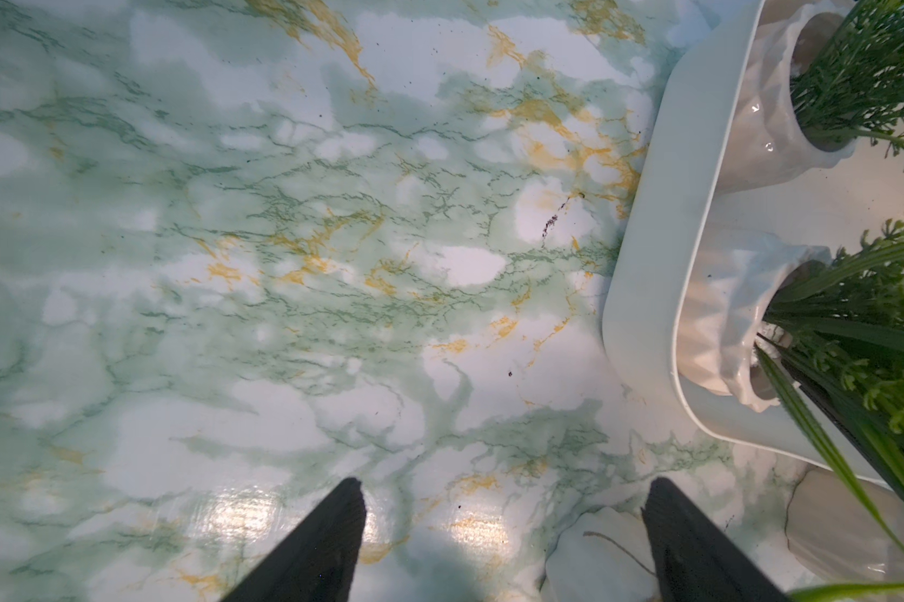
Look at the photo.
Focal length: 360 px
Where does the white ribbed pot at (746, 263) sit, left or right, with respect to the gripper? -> Right.
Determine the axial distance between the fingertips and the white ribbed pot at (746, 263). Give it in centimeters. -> 11.7cm.
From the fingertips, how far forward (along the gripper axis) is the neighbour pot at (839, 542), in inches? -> 4.6in.
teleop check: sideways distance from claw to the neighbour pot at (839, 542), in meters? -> Right: 0.283m.
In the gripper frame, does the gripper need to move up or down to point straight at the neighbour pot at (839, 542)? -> Down.
